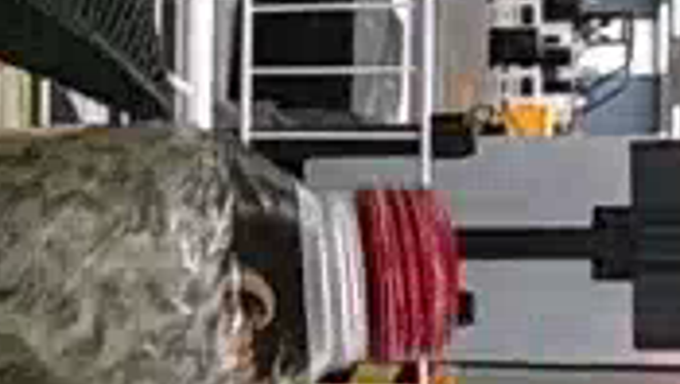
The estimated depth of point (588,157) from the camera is 1.9 metres.
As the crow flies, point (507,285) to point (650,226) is 0.8 metres.
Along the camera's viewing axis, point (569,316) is 1.9 metres out.
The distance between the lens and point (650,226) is 1.2 metres.
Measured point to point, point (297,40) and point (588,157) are 0.7 metres apart.
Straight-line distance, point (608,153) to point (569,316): 0.4 metres.
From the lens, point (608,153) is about 1.9 metres away.
